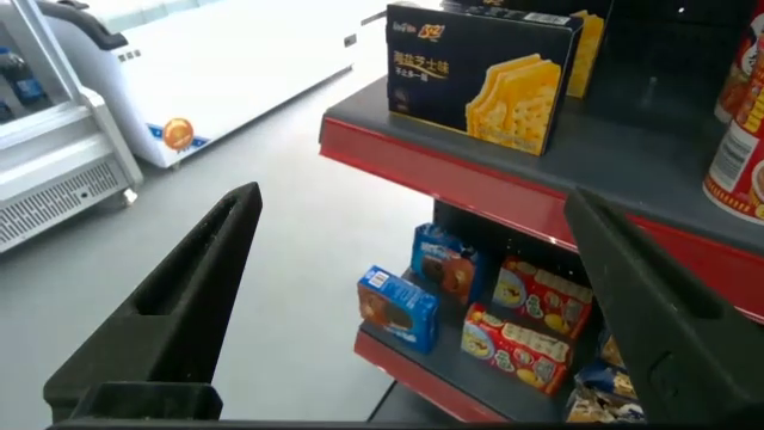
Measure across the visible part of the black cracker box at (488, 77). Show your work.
Physical size ≈ 15.3 cm
Opposite edges: (389, 66), (564, 86)
Size in the image = √((564 - 389)² + (86 - 66)²) = 176 px
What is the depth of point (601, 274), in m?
0.107
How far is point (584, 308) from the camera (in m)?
0.596
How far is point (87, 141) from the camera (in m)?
1.430
